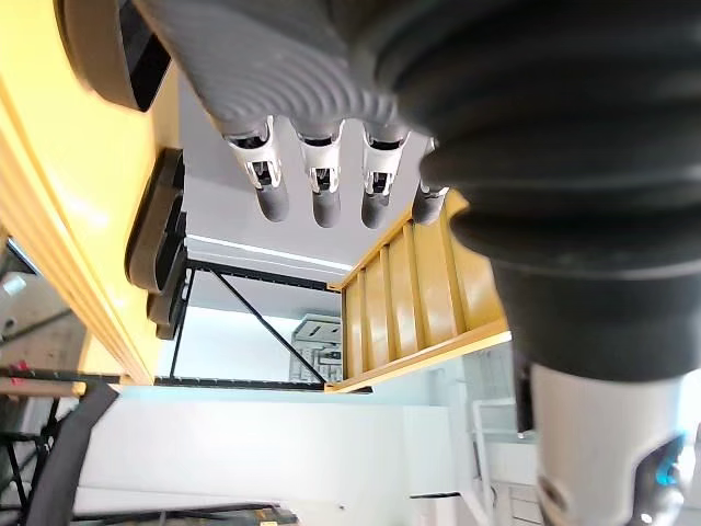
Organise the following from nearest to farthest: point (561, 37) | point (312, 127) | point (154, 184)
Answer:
point (561, 37) → point (312, 127) → point (154, 184)

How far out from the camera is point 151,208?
549mm

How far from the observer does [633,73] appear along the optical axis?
41 mm

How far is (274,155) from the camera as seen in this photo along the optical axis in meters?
0.135

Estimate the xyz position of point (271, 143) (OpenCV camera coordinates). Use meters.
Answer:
(-0.033, -0.049, 0.122)

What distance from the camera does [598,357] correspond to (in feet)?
0.167

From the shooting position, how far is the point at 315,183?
15.5cm

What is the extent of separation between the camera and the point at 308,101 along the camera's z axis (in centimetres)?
8.1

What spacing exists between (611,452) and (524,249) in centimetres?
3.6

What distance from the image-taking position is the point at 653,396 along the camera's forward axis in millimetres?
49

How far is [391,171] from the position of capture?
142mm

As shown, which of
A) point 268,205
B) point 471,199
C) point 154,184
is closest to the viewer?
point 471,199

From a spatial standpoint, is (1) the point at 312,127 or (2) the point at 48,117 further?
(2) the point at 48,117

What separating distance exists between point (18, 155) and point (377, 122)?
0.251 m

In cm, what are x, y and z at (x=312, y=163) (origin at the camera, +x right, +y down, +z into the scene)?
(-2.1, -4.8, 14.1)

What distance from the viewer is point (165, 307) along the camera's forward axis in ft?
2.394

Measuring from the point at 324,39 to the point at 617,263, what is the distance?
61 mm

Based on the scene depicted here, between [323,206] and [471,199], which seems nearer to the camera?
[471,199]

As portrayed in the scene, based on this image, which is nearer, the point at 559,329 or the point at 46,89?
the point at 559,329

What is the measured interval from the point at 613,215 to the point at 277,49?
66 mm

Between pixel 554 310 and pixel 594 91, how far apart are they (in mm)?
32

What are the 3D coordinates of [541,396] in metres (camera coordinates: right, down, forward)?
(0.033, 0.022, 0.061)

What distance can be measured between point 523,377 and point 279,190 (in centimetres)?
13.1
